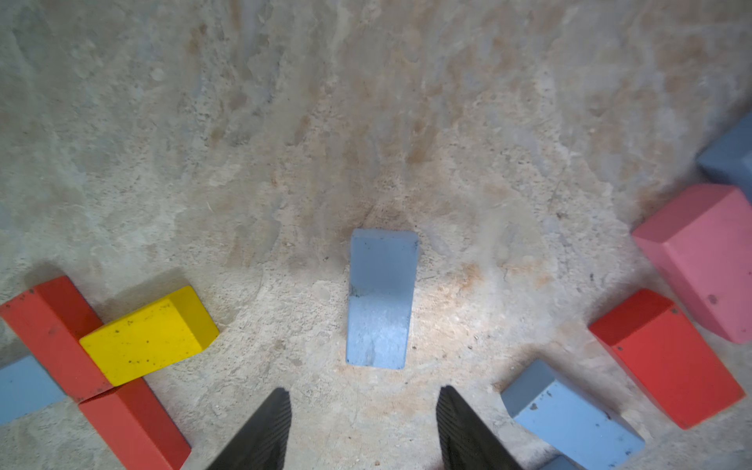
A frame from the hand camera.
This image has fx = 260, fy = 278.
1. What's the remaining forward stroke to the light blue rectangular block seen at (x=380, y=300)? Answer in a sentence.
Looking down the gripper's axis, the fingertips are behind the light blue rectangular block seen at (x=380, y=300) by 0.027 meters.
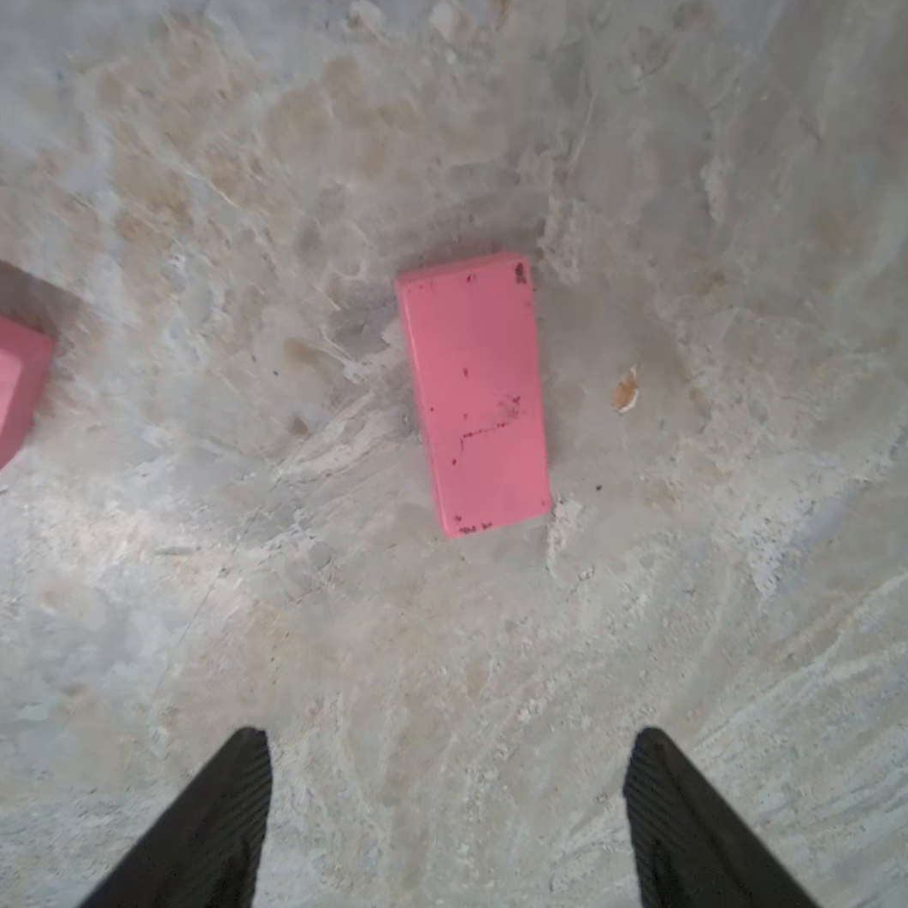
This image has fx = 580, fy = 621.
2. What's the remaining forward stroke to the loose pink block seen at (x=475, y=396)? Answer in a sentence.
Looking down the gripper's axis, the fingertips are behind the loose pink block seen at (x=475, y=396) by 0.059 meters.
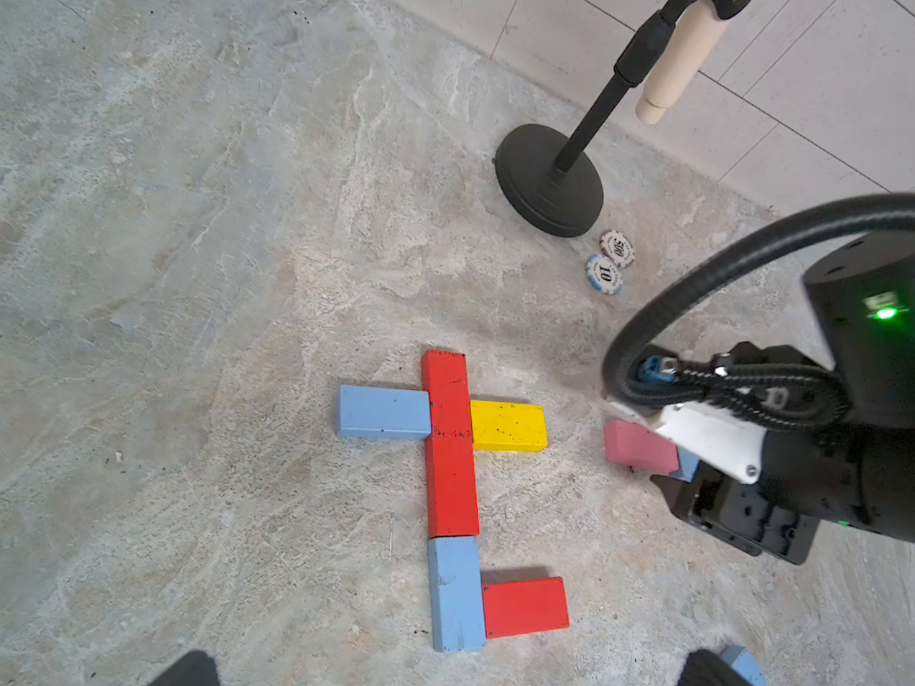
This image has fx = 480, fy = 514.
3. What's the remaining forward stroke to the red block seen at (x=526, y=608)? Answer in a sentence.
Looking down the gripper's axis, the fingertips are behind the red block seen at (x=526, y=608) by 0.149 meters.
